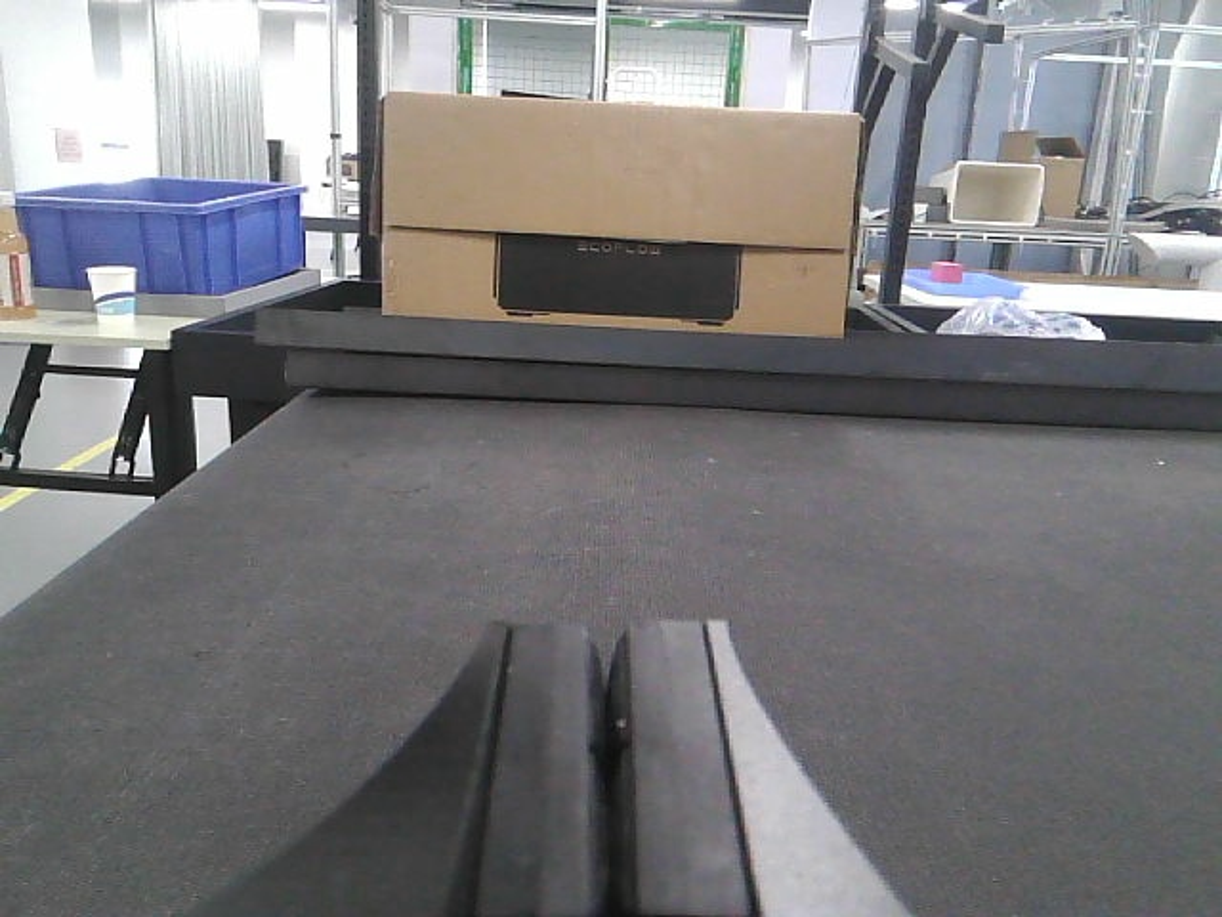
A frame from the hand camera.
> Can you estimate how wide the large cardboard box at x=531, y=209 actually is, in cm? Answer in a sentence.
For the large cardboard box at x=531, y=209, the width is 20.7 centimeters.
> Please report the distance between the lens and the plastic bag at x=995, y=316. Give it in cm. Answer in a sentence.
The distance between the lens and the plastic bag at x=995, y=316 is 162.8 centimeters.
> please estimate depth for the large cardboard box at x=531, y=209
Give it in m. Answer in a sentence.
The camera sees the large cardboard box at x=531, y=209 at a depth of 0.889 meters.
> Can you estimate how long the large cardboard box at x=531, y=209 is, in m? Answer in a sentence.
The overall length of the large cardboard box at x=531, y=209 works out to 0.450 meters.
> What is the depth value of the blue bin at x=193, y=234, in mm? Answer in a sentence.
The z-distance from the camera to the blue bin at x=193, y=234 is 1354 millimeters.
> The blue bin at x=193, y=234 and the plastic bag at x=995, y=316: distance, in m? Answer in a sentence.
Measured point to point, the blue bin at x=193, y=234 and the plastic bag at x=995, y=316 are 1.293 meters apart.
